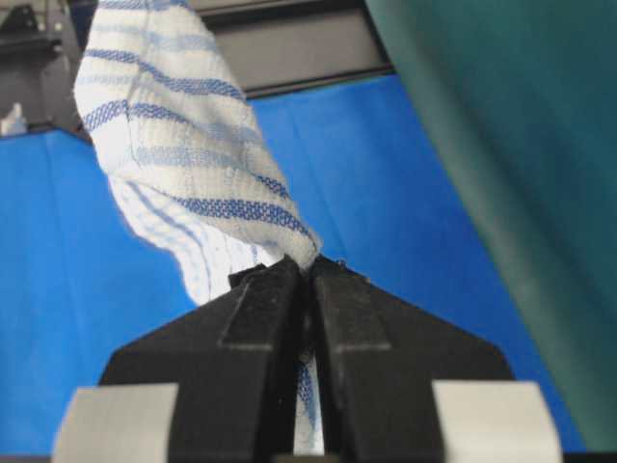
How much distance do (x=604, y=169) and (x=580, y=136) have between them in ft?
0.124

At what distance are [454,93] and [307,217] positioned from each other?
0.222 metres

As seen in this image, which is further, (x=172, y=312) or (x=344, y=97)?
(x=344, y=97)

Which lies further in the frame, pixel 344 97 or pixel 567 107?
pixel 344 97

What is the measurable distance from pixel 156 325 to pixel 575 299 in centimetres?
39.6

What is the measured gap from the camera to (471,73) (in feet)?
2.221

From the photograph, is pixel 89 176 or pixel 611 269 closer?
pixel 611 269

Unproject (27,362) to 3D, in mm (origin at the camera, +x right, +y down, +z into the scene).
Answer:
(-254, 111, 574)

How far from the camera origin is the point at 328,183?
721 mm

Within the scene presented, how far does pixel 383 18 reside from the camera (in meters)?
0.853

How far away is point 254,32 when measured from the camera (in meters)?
0.853

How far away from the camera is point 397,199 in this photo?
2.356 feet

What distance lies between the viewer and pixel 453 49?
27.67 inches

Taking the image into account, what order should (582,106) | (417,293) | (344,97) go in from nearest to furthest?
(582,106), (417,293), (344,97)

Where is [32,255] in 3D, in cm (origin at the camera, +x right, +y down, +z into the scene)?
(-27.6, 1.4, 63.4)

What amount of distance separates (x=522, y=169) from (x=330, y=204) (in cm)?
20.7

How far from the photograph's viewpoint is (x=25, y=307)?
60.3 cm

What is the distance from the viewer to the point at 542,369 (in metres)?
0.620

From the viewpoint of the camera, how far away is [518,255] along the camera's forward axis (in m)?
0.651

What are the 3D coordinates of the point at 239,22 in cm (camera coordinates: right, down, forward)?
(-9.0, -30.0, 86.1)

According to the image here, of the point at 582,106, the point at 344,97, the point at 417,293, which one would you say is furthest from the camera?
the point at 344,97

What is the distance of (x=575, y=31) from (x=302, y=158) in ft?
1.064

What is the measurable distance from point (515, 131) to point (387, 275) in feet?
0.636
